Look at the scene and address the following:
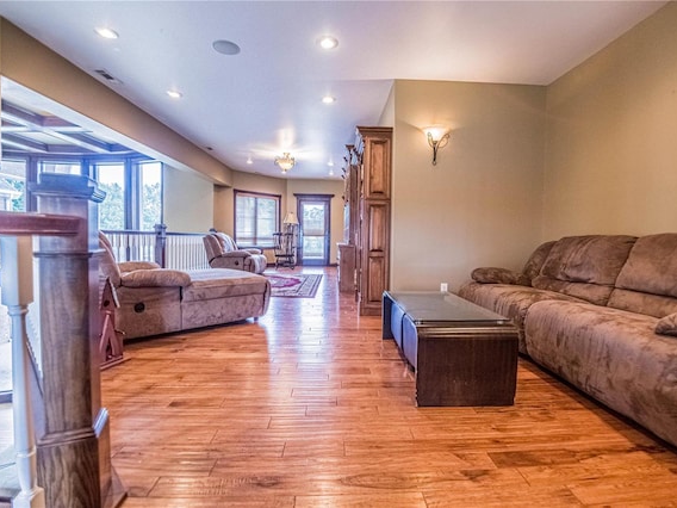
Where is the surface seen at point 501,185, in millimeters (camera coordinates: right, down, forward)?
(1917, -806, 3879)

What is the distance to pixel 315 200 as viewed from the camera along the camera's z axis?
1054cm

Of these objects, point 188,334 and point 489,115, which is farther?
point 489,115

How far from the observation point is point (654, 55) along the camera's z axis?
8.51 ft

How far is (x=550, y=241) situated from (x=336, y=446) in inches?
134

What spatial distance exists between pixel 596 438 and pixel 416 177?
289 centimetres

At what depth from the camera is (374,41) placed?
9.62ft

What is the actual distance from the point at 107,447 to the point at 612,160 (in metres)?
4.09

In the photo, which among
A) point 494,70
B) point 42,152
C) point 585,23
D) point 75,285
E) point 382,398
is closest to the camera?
point 75,285

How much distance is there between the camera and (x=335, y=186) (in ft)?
34.6

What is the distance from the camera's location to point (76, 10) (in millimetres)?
2606

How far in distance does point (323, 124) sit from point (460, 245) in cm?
297

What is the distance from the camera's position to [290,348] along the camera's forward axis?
9.19 feet

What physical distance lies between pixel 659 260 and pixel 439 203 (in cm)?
201

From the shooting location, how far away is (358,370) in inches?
92.9

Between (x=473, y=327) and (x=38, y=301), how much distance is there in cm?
191

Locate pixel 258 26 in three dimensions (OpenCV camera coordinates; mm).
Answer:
(-670, -1898, 2773)

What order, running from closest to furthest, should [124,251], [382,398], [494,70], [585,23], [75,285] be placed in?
[75,285] < [382,398] < [585,23] < [494,70] < [124,251]

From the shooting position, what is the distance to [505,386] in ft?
6.19

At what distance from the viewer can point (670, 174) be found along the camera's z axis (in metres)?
2.52

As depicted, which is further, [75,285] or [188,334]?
[188,334]

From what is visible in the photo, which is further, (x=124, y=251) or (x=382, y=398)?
(x=124, y=251)

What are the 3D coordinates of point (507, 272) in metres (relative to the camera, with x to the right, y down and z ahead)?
(1.78, 0.19, 3.47)
